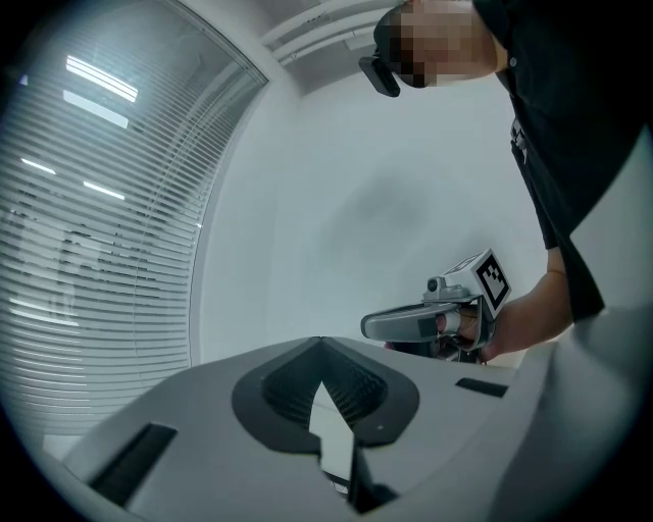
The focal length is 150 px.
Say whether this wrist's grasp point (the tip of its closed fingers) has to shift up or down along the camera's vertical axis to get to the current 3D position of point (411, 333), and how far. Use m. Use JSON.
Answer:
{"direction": "down", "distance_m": 0.026}

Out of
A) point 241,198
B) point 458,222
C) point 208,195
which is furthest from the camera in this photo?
point 241,198

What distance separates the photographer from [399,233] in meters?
0.423

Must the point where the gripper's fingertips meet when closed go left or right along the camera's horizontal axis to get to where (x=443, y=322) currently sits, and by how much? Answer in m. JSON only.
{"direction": "right", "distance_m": 0.126}

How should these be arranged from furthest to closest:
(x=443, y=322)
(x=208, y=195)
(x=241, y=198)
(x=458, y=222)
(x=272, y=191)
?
(x=272, y=191)
(x=241, y=198)
(x=208, y=195)
(x=458, y=222)
(x=443, y=322)

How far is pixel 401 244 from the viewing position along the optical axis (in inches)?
16.40

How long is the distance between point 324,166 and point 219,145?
440 millimetres

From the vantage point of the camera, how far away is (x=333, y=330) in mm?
466

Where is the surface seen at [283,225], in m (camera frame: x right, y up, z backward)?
(-0.185, 0.152, -0.642)

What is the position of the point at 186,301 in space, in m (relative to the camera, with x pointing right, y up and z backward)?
(-0.412, -0.119, -0.354)

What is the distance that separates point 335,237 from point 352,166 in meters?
0.293

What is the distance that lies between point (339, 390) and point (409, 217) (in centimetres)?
46.4

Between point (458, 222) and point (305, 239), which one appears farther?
point (305, 239)

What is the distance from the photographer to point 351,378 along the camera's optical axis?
0.233 ft

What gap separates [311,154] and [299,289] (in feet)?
2.064

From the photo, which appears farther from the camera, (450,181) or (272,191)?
(272,191)

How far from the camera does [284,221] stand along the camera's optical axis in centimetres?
64.5

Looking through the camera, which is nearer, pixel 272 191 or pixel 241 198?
pixel 241 198

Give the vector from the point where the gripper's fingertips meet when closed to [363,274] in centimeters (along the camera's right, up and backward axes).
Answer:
(10.6, 1.2, -34.4)

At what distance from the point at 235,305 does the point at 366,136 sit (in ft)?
2.781

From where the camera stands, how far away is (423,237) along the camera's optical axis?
390mm

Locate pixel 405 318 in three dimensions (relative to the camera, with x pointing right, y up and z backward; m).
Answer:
(0.085, -0.062, -0.148)

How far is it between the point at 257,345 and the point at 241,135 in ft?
2.950

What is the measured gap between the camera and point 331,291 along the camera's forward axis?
1.615ft

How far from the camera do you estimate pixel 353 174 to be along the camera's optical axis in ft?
1.730

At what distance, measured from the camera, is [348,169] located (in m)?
0.542

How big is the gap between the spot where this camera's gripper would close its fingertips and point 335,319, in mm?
384
